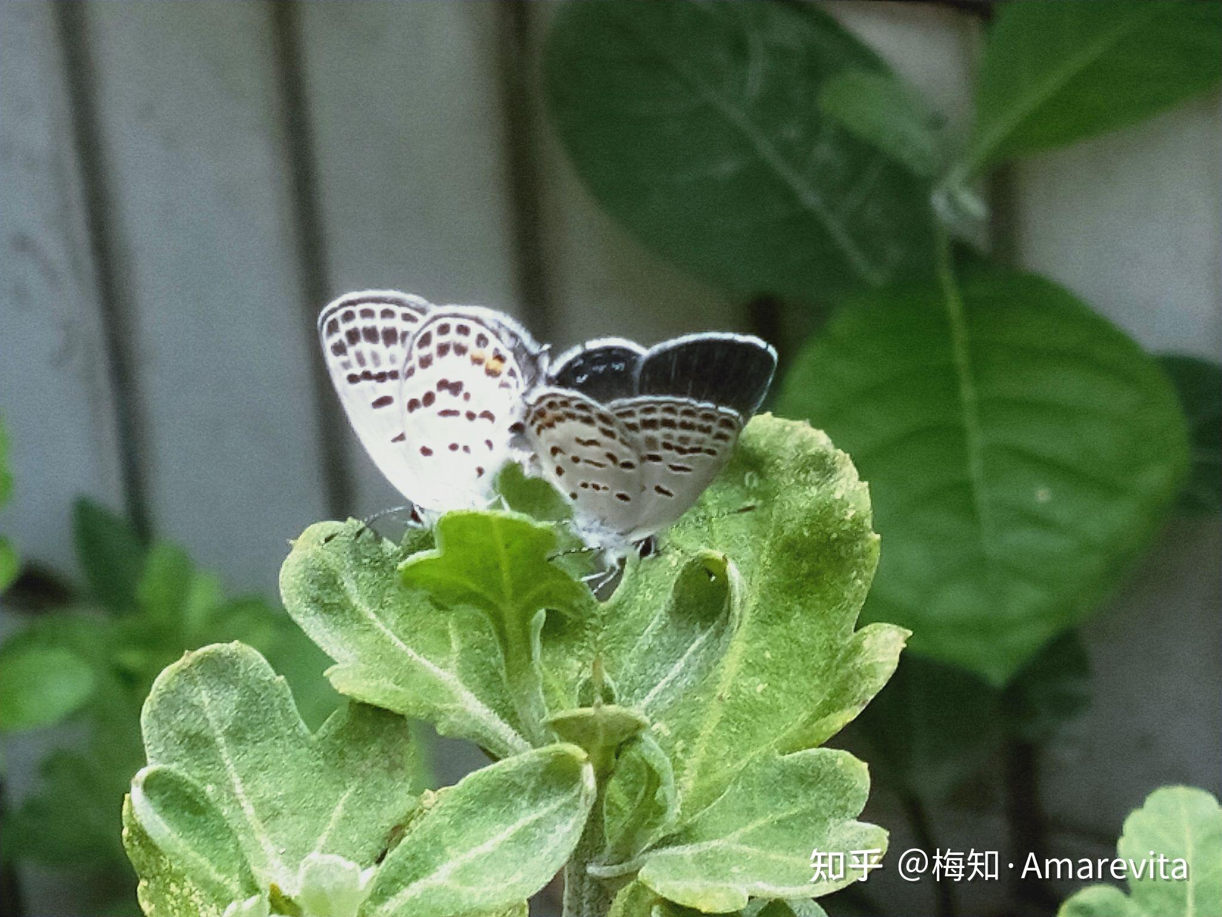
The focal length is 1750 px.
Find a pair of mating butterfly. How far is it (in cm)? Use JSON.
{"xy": [538, 409], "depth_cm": 10.2}
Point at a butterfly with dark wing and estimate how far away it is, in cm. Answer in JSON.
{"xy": [643, 427], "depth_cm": 10.1}
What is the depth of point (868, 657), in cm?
9.4
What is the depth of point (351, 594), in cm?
9.8
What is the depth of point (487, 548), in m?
0.088
